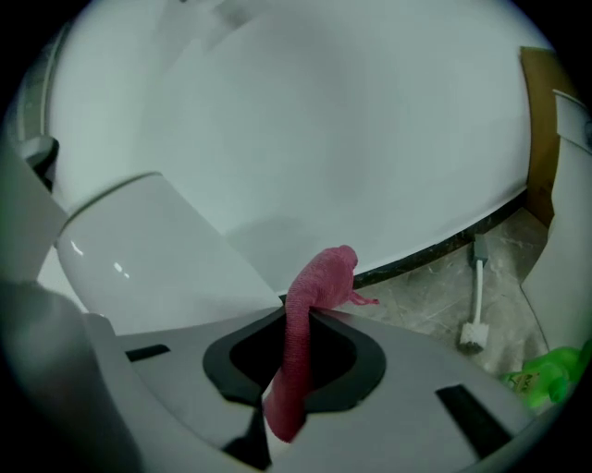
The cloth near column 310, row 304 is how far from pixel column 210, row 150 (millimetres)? 349
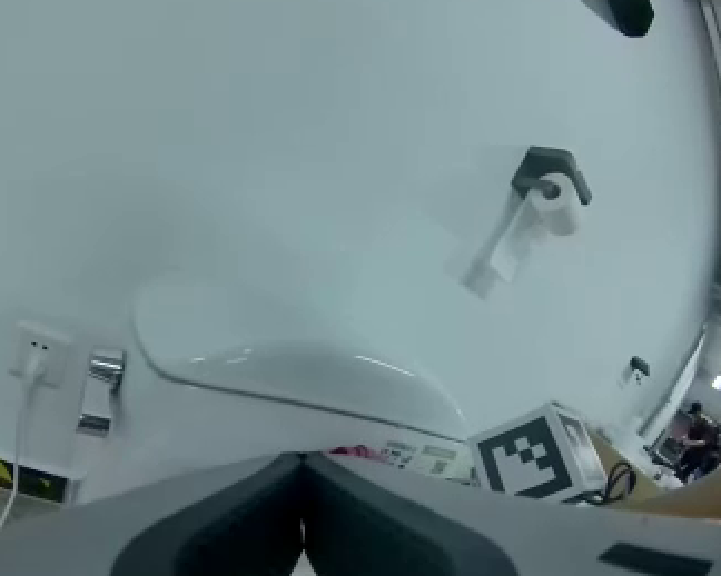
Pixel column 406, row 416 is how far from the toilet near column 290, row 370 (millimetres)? 143
